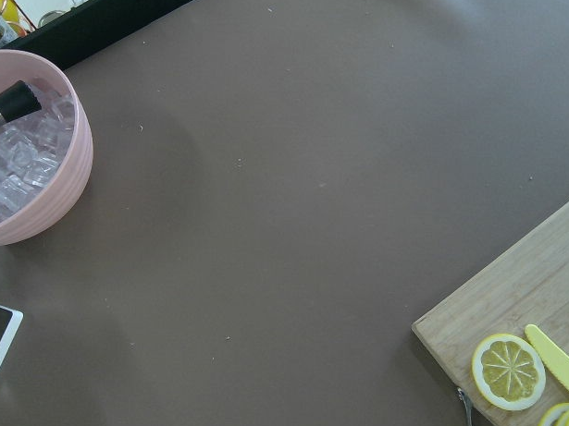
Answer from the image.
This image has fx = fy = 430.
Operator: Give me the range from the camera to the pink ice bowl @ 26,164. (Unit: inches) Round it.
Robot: 15
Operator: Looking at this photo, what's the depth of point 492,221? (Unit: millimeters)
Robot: 415
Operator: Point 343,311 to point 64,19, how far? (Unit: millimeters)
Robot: 444
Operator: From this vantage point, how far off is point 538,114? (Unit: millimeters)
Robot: 453
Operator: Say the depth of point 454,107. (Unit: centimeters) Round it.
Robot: 46
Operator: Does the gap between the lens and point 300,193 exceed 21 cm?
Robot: yes
